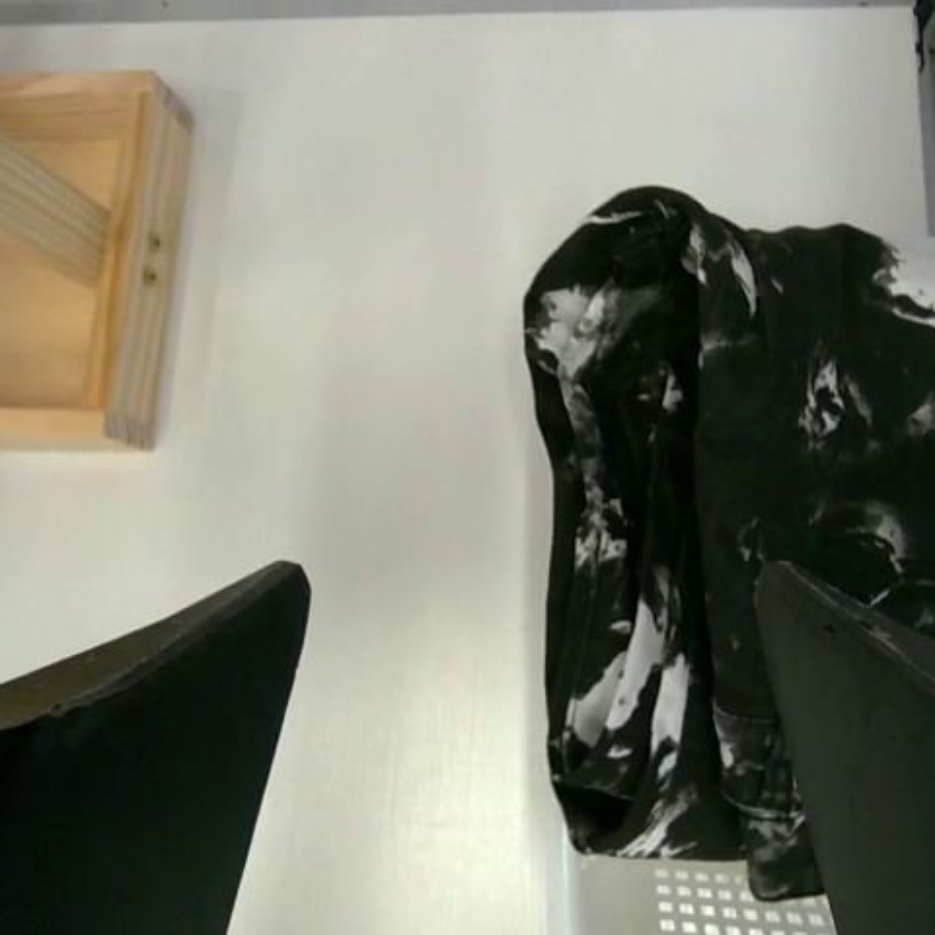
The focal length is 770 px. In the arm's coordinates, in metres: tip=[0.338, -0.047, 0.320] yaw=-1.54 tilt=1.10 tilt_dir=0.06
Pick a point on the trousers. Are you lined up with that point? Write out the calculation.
Trousers: at (842, 448)
Spot straight below the gripper: (564, 616)
Gap right in the image ≈ 0.118 m
Gap up in the image ≈ 0.067 m
Image right, in the arm's axes = (cos(yaw), sin(yaw)) = (cos(-1.54), sin(-1.54)) = (0.031, -1.000)
Image up, in the arm's axes = (-sin(yaw), cos(yaw)) = (1.000, 0.031)
Move = gap right * image right + gap up * image up = 0.118 * (0.031, -1.000) + 0.067 * (1.000, 0.031) = (0.071, -0.116) m
Target = tip + move = (0.338, -0.047) + (0.071, -0.116) = (0.409, -0.163) m
Length of the move = sqrt(0.071^2 + (-0.116)^2) = 0.136 m
Lined up (within 0.02 m)? 0.136 >= 0.02, so no
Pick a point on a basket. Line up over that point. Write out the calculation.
Basket: at (706, 900)
Spot straight below the gripper: (564, 616)
Gap right in the image ≈ 0.065 m
Gap up in the image ≈ -0.132 m
Image right, in the arm's axes = (cos(yaw), sin(yaw)) = (cos(-1.54), sin(-1.54)) = (0.031, -1.000)
Image up, in the arm's axes = (-sin(yaw), cos(yaw)) = (1.000, 0.031)
Move = gap right * image right + gap up * image up = 0.065 * (0.031, -1.000) + (-0.132) * (1.000, 0.031) = (-0.130, -0.069) m
Target = tip + move = (0.338, -0.047) + (-0.130, -0.069) = (0.208, -0.116) m
Length of the move = sqrt((-0.130)^2 + (-0.069)^2) = 0.147 m
Already lined up (within 0.02 m)? 0.147 >= 0.02, so no
